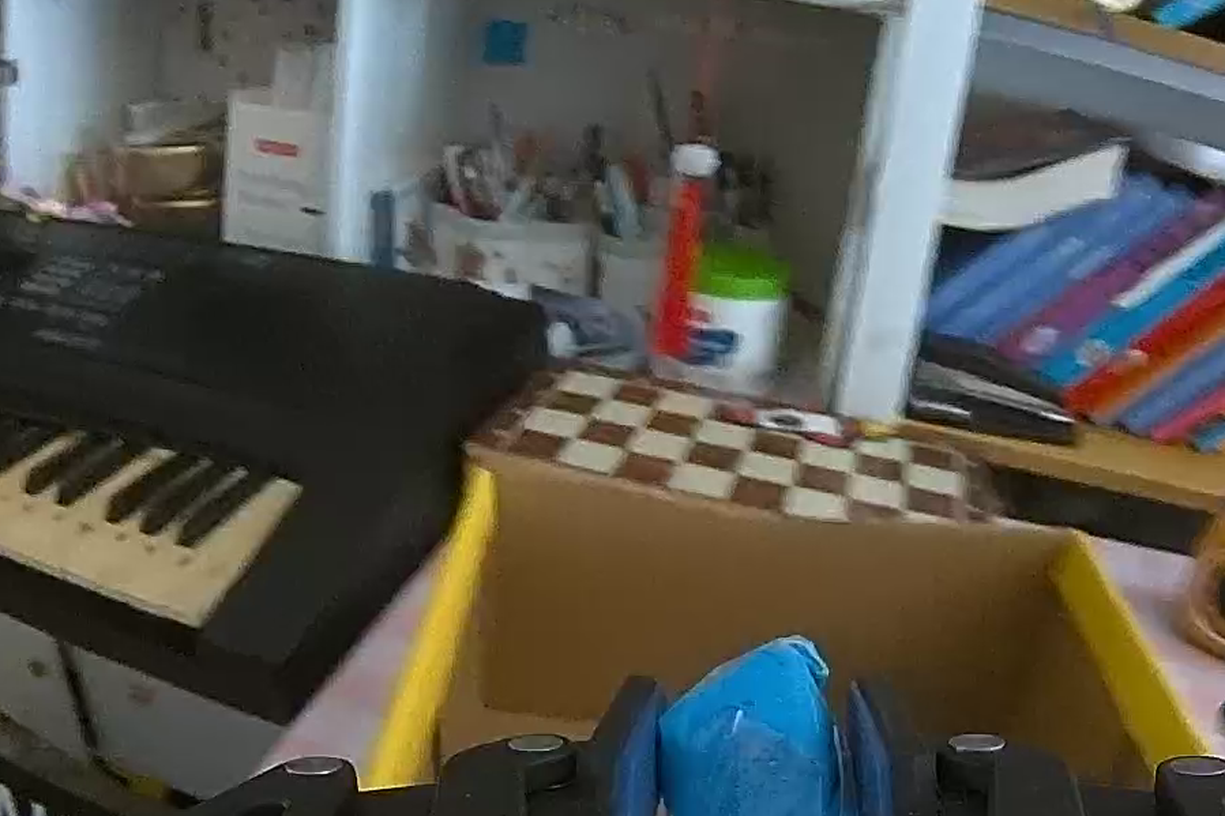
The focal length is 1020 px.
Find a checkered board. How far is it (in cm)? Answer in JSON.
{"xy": [736, 447], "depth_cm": 58.4}
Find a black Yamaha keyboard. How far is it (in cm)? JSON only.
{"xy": [26, 386], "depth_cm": 52.8}
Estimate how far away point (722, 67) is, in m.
0.841
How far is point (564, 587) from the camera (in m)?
0.389
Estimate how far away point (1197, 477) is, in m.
0.682
